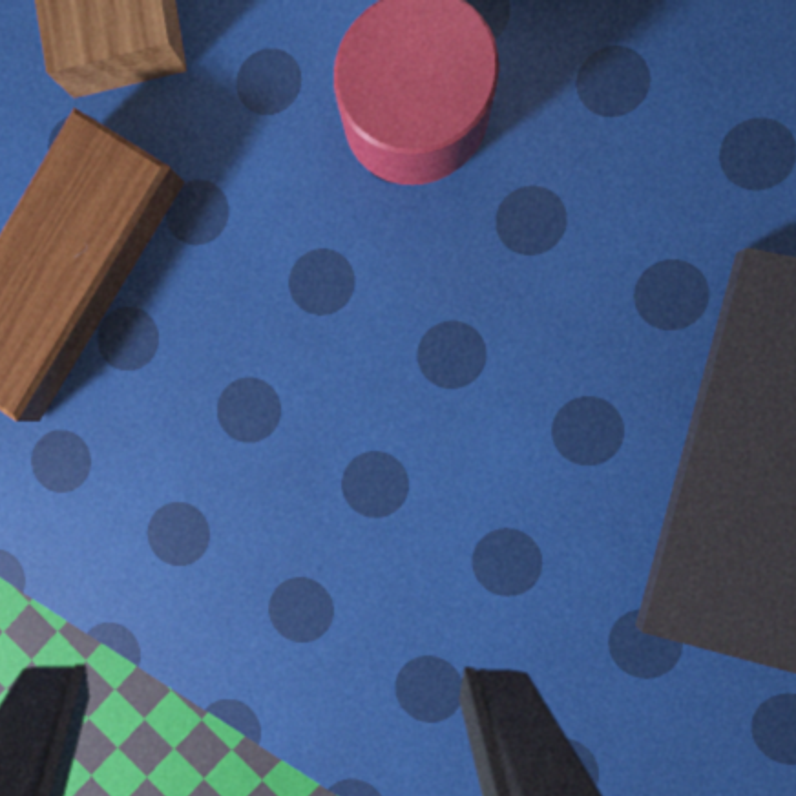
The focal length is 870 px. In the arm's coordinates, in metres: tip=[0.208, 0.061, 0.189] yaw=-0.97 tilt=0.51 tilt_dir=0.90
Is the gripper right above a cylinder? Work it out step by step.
Cylinder: at (417, 86)
Going straight down, the gripper lands at: (344, 556)
Offset right in the picture ≈ 0.017 m
Offset up in the picture ≈ 0.107 m
Picture right, in the arm's axes = (cos(yaw), sin(yaw)) = (cos(-0.97), sin(-0.97)) = (0.565, -0.825)
Picture up, in the arm's axes = (-sin(yaw), cos(yaw)) = (0.825, 0.565)
Move = offset right × picture right + offset up × picture up = 0.017 × (0.565, -0.825) + 0.107 × (0.825, 0.565) = (0.098, 0.046) m
Goal = tip + move = (0.208, 0.061) + (0.098, 0.046) = (0.306, 0.107) m
Distance to move = √(0.098² + 0.046²) = 0.108 m
Lined up (within 0.02 m)? 0.108 ≥ 0.02, so no
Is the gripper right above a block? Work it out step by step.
Block: at (55, 269)
Going straight down, the gripper lands at: (344, 556)
Offset right in the picture ≈ -0.071 m
Offset up in the picture ≈ 0.071 m
Picture right, in the arm's axes = (cos(yaw), sin(yaw)) = (cos(-0.97), sin(-0.97)) = (0.565, -0.825)
Picture up, in the arm's axes = (-sin(yaw), cos(yaw)) = (0.825, 0.565)
Move = offset right × picture right + offset up × picture up = -0.071 × (0.565, -0.825) + 0.071 × (0.825, 0.565) = (0.018, 0.099) m
Goal = tip + move = (0.208, 0.061) + (0.018, 0.099) = (0.226, 0.160) m
Distance to move = √(0.018² + 0.099²) = 0.101 m
Lined up (within 0.02 m)? 0.101 ≥ 0.02, so no
